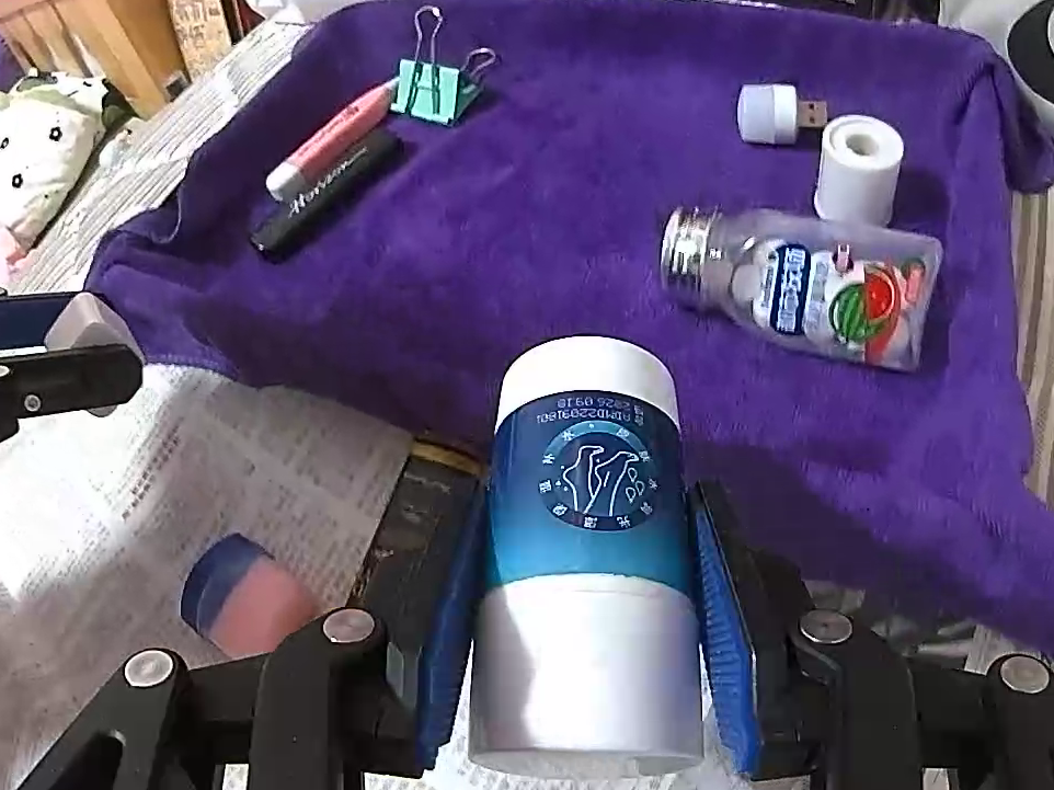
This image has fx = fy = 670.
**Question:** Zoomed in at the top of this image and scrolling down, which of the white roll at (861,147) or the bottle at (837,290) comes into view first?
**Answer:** the white roll

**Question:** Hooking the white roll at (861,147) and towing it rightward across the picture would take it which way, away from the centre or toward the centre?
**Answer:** away from the centre

